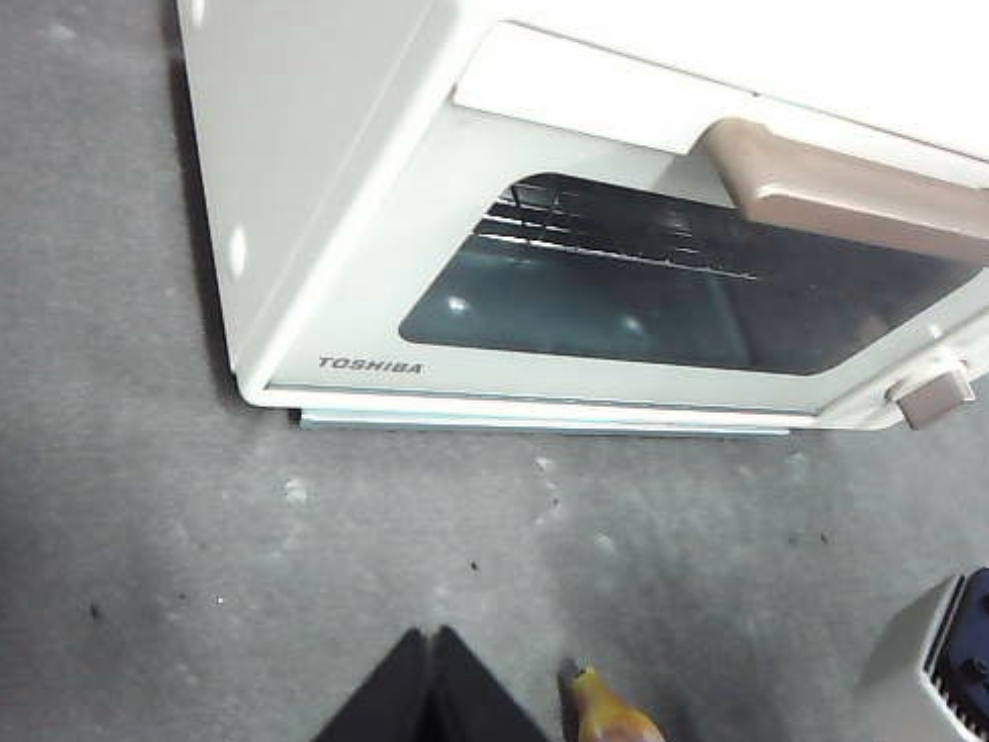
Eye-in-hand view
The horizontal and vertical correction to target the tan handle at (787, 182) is 9.0 cm right and 4.8 cm up.
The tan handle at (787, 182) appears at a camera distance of 23.6 cm.
